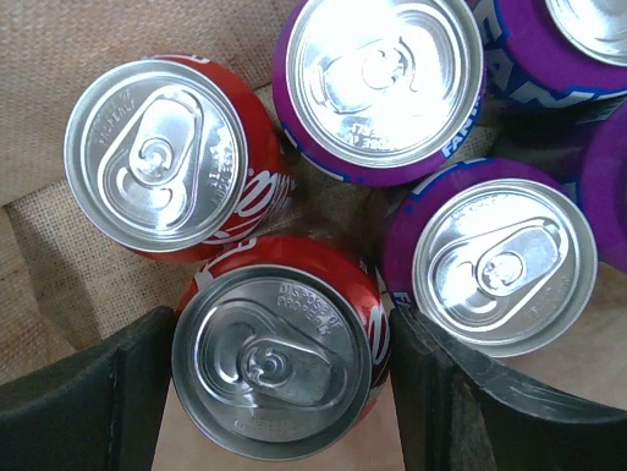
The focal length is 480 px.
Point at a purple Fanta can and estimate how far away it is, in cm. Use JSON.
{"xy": [379, 61], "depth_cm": 13.0}
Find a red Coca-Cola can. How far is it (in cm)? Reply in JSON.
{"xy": [176, 168], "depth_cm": 13.6}
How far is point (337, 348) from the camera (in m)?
0.13
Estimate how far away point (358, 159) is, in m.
0.14
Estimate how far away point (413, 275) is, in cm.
14.2
